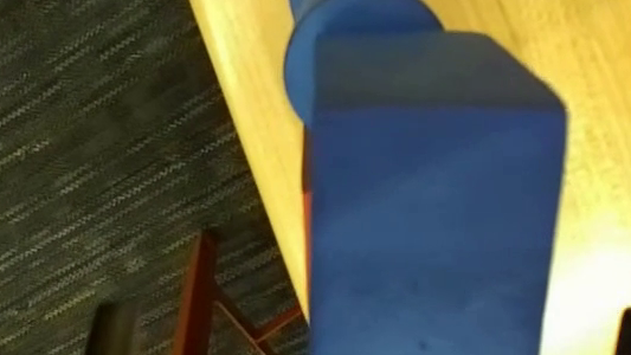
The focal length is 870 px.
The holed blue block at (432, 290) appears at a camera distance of 0.138 meters.
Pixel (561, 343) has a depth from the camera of 0.450 meters.
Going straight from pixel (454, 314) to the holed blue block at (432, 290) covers 0.005 meters.
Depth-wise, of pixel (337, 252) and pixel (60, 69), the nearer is pixel (337, 252).
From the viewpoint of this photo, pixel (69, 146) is 1.413 meters away.
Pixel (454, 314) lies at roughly 0.139 meters from the camera.
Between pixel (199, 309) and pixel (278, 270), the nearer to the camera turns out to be pixel (199, 309).
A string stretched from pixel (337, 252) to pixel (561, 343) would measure 0.344 meters.
